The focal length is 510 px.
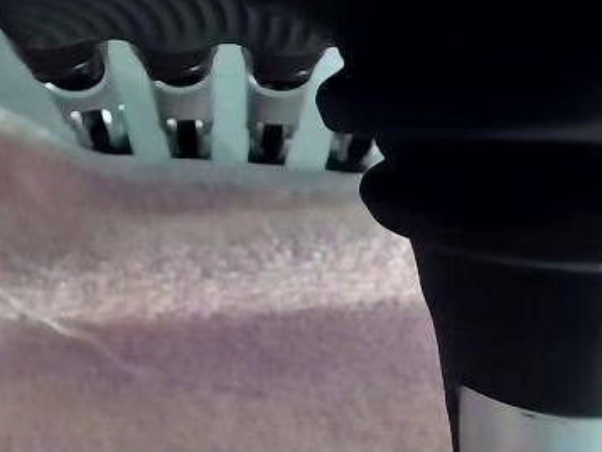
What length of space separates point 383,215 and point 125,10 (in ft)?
0.17

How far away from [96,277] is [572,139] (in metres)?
0.11

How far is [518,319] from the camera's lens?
64 mm

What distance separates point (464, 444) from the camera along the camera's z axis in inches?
3.01

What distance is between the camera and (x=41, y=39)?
0.09m

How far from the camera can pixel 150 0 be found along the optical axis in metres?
0.08

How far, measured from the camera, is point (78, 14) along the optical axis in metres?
0.08

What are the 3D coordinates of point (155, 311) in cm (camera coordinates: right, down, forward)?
(-3.8, 2.2, 13.0)

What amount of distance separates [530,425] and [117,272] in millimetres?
102

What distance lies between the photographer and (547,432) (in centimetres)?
6.7

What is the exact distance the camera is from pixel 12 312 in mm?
126

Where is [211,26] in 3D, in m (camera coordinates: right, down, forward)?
(-0.014, -0.031, 0.085)

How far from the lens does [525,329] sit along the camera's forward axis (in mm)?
64

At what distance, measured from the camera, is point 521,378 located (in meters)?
0.07

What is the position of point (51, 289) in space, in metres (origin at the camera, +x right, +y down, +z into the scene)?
(-0.066, 0.016, 0.128)

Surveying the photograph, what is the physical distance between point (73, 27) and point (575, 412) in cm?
9.3
